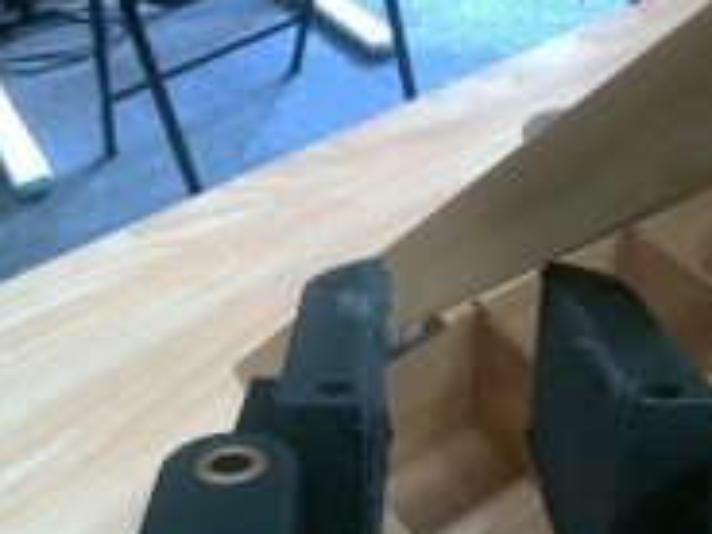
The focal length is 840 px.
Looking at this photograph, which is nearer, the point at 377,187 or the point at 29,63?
the point at 377,187

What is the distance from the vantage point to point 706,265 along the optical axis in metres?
0.354

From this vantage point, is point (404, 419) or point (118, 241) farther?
point (118, 241)

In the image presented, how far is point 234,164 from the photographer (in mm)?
1531

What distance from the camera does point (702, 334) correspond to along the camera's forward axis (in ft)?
0.956

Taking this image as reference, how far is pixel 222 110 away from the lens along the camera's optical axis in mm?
1660

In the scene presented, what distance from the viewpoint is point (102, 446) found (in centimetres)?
34.3

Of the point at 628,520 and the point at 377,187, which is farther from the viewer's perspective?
the point at 377,187

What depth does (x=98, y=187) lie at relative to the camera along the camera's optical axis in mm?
1514

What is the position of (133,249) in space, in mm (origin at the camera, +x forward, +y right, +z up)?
(434, -113, 8)

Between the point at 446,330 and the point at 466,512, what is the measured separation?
73 millimetres

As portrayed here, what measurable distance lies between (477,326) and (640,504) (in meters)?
0.206

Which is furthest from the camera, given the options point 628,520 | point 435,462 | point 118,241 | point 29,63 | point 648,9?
point 29,63

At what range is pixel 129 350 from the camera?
382 mm

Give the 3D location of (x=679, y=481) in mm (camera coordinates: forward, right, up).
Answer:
(75, 29, -20)

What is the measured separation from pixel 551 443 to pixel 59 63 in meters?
1.933

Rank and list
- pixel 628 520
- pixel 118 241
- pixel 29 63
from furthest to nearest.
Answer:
pixel 29 63
pixel 118 241
pixel 628 520

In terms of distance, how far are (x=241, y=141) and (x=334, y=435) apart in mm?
1541

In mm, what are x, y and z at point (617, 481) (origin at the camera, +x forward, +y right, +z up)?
(75, 24, -20)

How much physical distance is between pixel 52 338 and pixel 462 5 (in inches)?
66.30

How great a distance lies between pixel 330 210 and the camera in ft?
1.454

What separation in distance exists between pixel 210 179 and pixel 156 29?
2.027ft

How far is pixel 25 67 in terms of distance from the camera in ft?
6.090
